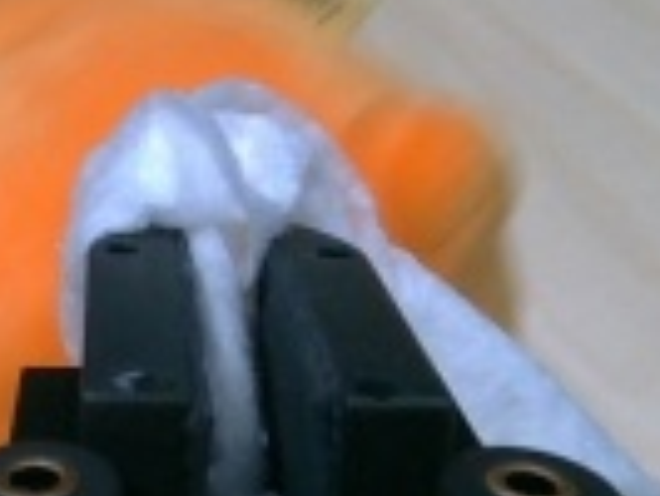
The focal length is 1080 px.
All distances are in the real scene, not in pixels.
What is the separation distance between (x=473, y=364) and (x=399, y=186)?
28mm

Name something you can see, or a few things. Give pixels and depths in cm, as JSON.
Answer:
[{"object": "wad", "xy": [225, 195], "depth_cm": 10.2}]

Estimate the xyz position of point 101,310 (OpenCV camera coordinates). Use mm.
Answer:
(-17, 5, 81)

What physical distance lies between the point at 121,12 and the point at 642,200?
145 mm

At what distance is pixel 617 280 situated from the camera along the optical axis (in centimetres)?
24.3

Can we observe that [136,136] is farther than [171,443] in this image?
Yes

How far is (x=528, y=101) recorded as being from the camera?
0.280 meters

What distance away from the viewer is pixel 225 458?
0.287 ft

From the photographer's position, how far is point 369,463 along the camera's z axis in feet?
0.242

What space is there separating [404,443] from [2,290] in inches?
1.90

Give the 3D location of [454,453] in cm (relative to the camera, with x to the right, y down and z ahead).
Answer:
(0.8, 1.4, 7.5)

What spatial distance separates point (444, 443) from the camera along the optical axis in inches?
2.94

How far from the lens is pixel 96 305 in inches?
3.22

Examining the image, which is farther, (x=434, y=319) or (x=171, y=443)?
(x=434, y=319)

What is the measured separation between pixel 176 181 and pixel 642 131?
0.635 feet

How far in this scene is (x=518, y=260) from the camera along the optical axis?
245 millimetres

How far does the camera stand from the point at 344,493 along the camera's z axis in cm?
7.4
